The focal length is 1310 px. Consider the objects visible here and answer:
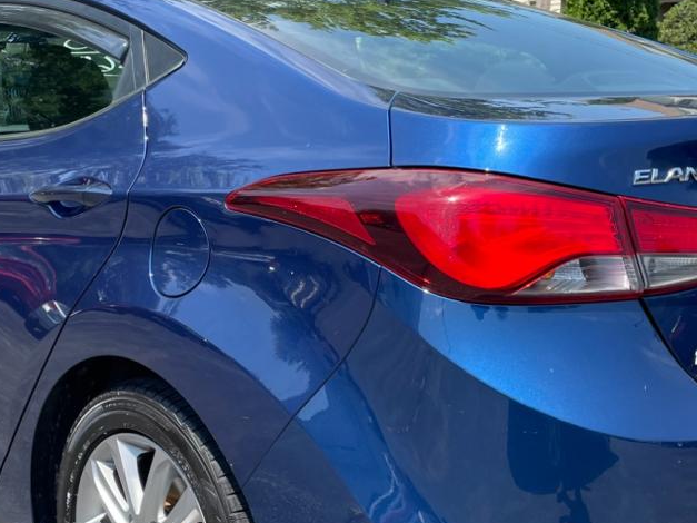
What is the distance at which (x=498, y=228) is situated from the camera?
2.24m

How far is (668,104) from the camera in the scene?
2651 mm

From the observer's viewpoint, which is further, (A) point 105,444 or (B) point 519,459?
(A) point 105,444

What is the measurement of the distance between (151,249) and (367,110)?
0.55m

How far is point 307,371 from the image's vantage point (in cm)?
235

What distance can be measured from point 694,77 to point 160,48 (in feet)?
4.36

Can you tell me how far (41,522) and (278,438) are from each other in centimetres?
100

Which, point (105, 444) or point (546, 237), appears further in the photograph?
point (105, 444)

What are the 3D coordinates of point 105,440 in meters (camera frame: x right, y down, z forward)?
(-0.53, 0.39, 2.83)

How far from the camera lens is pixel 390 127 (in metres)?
2.38

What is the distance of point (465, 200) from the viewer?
88.4 inches

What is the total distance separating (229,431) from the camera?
2.48m

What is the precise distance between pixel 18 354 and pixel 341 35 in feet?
3.43

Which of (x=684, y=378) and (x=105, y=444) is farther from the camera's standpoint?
(x=105, y=444)

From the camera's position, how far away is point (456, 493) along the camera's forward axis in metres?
2.23

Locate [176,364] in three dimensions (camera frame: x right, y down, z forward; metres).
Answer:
(-0.34, 0.20, 2.56)

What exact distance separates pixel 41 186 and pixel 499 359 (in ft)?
4.10

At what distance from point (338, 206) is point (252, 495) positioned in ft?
1.89

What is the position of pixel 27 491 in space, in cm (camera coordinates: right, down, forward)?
(-77, 55, 309)

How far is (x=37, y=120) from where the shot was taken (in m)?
3.14

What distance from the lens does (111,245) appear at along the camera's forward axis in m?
2.75
